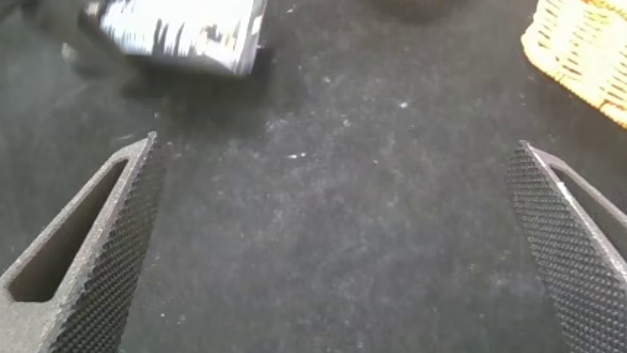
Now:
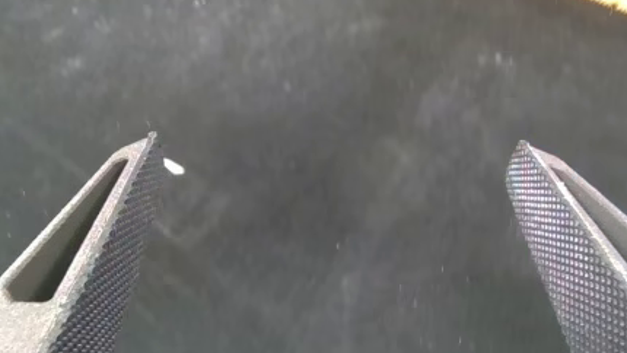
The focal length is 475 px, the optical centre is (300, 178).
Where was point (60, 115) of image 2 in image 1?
hidden
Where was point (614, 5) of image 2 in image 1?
out of view
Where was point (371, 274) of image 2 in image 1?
out of view
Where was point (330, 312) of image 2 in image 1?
out of view
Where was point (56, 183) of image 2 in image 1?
hidden
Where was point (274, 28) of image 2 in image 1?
[379, 234]
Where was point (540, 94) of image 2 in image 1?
out of view
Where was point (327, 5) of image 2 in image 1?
[469, 225]
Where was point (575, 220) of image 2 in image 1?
on the gripper
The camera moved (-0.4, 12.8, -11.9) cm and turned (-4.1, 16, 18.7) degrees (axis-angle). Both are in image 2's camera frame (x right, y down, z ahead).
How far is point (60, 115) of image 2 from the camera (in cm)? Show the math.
Match in image 1: hidden, so can't triangulate
Depth by eye ≈ 36.1 cm
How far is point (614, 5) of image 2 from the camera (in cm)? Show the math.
Match in image 1: out of view, so can't triangulate
Depth by eye ≈ 34.4 cm
